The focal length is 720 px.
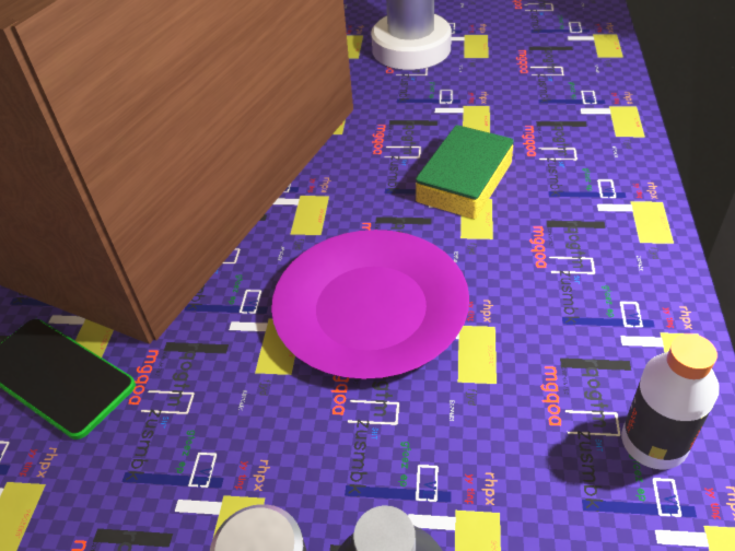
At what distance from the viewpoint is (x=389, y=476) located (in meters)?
0.572

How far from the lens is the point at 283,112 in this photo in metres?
0.776

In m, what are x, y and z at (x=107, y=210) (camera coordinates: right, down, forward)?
(-0.208, -0.052, 0.576)

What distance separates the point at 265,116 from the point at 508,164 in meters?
0.281

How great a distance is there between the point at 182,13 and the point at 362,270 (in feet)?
0.952

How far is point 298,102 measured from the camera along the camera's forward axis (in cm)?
79.8

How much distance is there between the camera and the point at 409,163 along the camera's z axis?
0.847m

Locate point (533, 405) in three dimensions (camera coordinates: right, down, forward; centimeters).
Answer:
(14.1, 11.1, 60.9)

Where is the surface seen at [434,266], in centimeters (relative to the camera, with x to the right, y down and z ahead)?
(6.7, -0.9, 71.1)

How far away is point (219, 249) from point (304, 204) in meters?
0.119

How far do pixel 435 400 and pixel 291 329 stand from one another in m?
0.150

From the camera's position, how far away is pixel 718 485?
548mm

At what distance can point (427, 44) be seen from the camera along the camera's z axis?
0.967 meters

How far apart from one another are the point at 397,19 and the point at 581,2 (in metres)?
0.324

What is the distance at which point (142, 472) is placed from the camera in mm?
590

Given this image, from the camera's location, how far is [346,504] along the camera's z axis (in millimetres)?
558

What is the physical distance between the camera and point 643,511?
538mm
